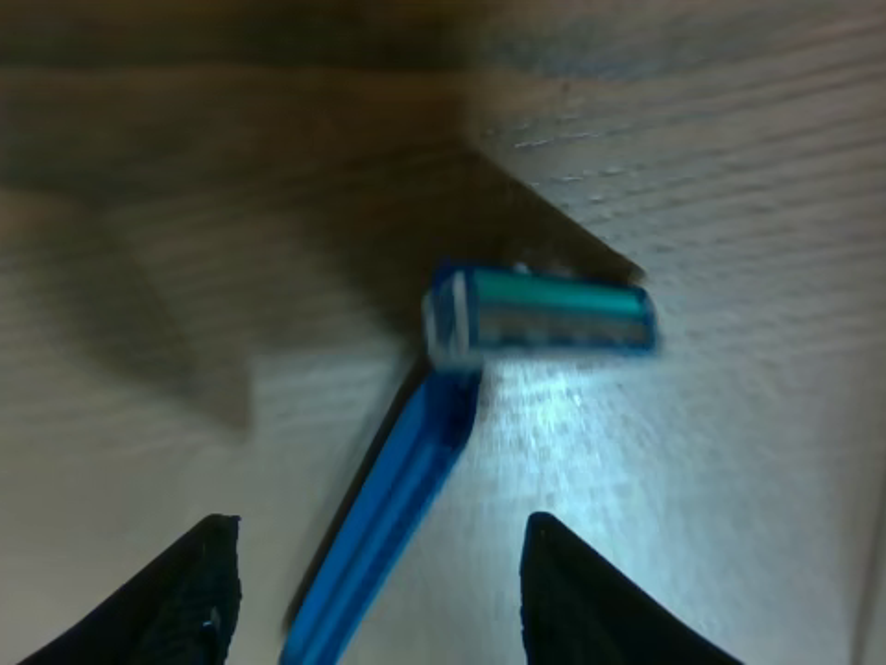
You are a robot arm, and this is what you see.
- Can you see if the blue disposable razor at pixel (499, 313) is left of the fingertips? Yes or no?
- no
- The blue disposable razor at pixel (499, 313) — depth, in cm?
- 8.1 cm
- In the gripper frame, how far must I translate up or down so I'm aligned with the blue disposable razor at pixel (499, 313), in cm?
- up 3.9 cm
